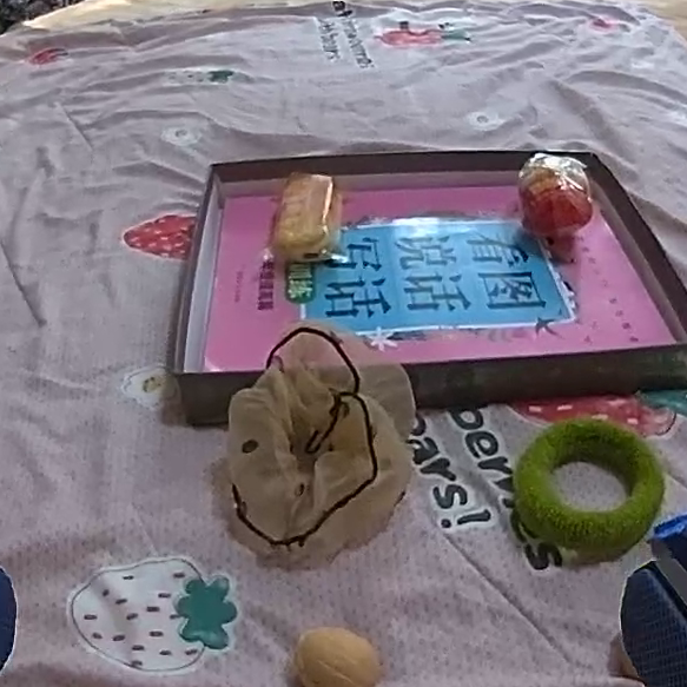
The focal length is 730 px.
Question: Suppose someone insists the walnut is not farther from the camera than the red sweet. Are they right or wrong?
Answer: right

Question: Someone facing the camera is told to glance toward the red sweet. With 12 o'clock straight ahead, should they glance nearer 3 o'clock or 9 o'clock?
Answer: 9 o'clock

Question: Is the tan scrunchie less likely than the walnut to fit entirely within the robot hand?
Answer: yes

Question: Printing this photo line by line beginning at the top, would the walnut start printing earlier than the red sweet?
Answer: no

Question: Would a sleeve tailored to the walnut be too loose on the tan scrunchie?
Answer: no

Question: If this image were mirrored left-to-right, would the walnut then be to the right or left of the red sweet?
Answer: right

